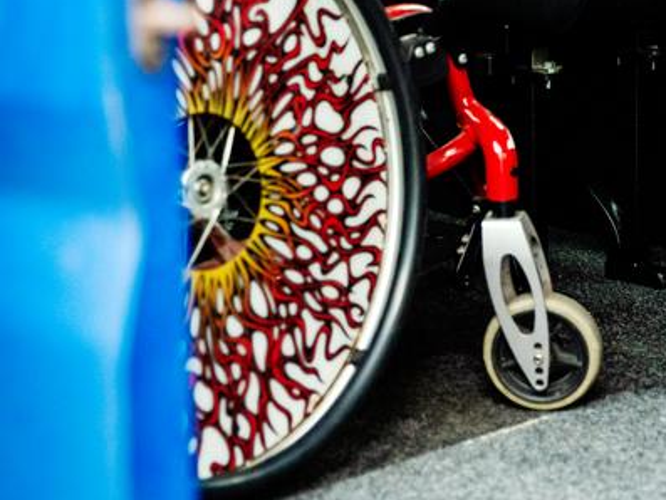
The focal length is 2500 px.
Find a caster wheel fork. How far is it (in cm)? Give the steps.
Location: (534, 322)
Edge pixels: (500, 218), (561, 406)
Size in the image = √((561 - 500)² + (406 - 218)²) = 198 px
Actual size ≈ 21.4 cm
Depth = focal length × actual size / size in the image = 2500 × 21.4 / 198 = 270.2 cm
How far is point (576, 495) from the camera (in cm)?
251.8
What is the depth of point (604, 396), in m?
2.763
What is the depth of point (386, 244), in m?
2.516
